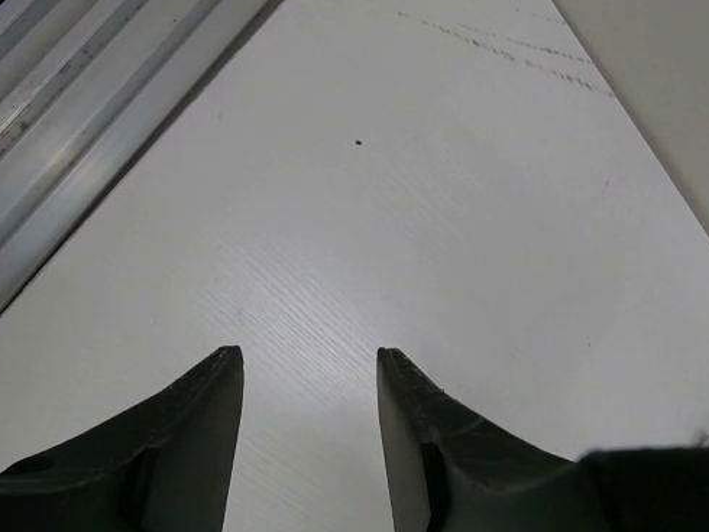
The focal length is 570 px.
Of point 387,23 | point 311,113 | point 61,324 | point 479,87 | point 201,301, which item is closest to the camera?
point 61,324

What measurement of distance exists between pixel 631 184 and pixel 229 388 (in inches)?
19.20

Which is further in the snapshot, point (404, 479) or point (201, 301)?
point (201, 301)

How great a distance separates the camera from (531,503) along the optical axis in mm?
44

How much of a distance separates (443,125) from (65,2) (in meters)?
0.256

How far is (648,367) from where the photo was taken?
21.12 inches

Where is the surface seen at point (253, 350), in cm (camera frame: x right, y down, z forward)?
(-6.4, 5.4, 35.5)

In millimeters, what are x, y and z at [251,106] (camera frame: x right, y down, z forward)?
(-65, -99, 355)

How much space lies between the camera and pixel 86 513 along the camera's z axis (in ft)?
0.179

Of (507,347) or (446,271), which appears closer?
(446,271)

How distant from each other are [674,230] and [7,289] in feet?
1.823

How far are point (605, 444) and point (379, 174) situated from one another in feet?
1.073

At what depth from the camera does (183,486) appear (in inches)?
3.53

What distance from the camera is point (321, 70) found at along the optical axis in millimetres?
377

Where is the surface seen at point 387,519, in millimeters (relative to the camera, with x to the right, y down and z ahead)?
(24, 185, 402)

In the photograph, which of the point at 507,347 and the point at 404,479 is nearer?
the point at 404,479

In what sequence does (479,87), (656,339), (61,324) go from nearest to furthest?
(61,324) < (479,87) < (656,339)

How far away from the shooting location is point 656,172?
0.536 meters

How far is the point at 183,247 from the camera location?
13.17 inches

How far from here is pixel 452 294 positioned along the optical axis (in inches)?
16.84

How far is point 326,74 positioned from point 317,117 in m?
0.030

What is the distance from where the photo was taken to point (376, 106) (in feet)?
1.301

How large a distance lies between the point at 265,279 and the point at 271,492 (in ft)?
0.457
